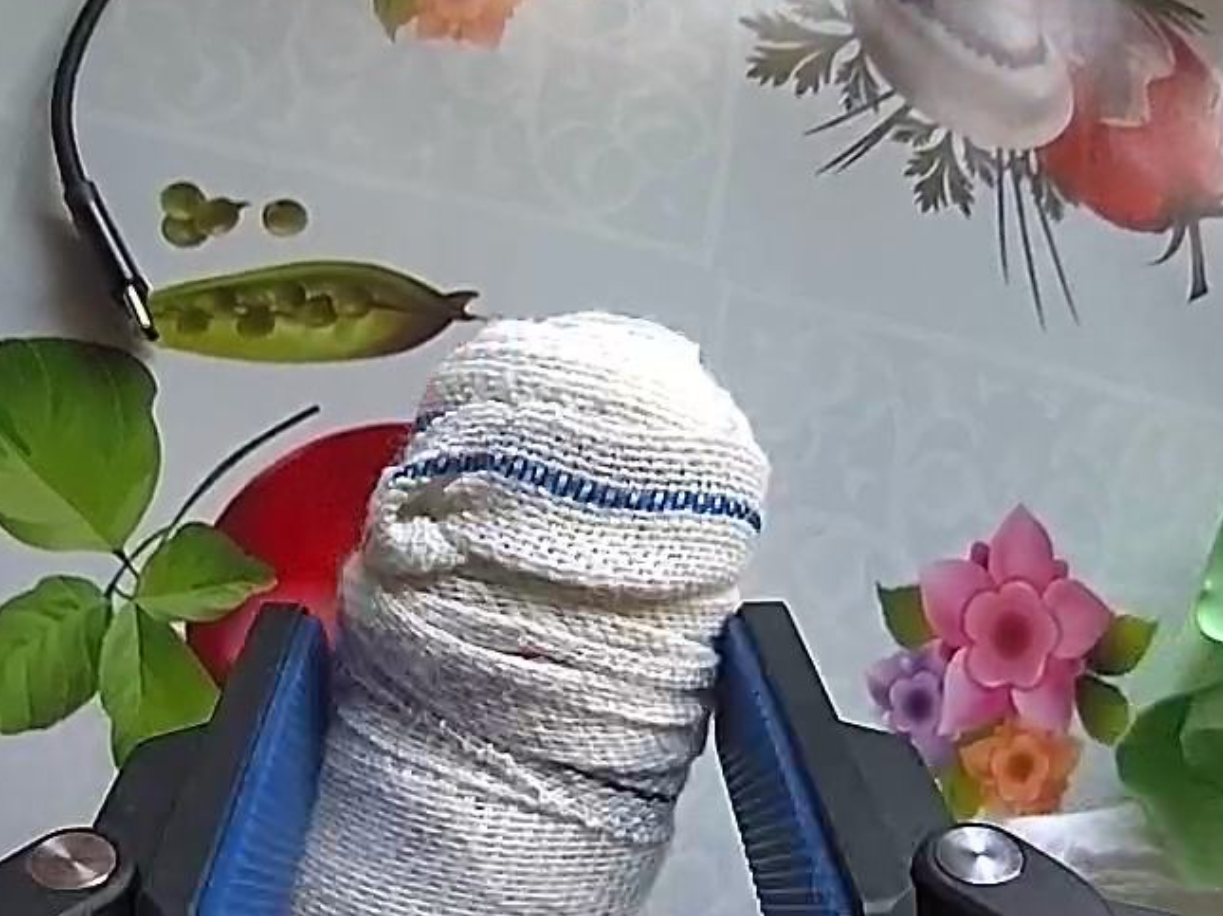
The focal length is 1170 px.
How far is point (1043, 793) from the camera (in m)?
0.180
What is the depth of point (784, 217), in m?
0.211
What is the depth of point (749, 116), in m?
0.217
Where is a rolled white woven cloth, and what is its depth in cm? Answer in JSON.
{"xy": [537, 679], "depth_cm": 10.4}
